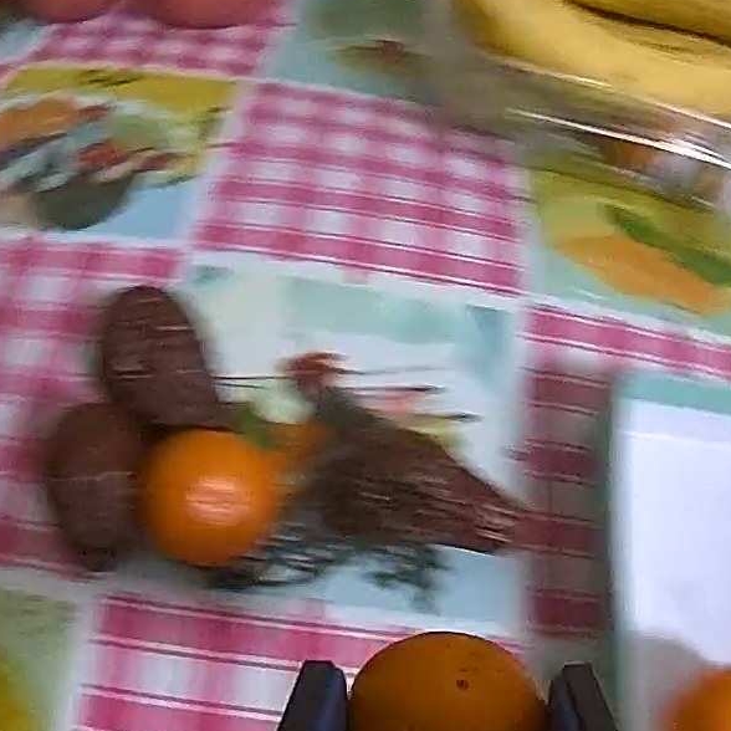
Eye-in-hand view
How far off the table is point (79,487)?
2.6 cm
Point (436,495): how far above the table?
2.3 cm
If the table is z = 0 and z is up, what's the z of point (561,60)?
5.5 cm
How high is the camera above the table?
20.7 cm
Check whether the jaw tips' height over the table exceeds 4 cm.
yes
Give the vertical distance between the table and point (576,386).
0.0 cm
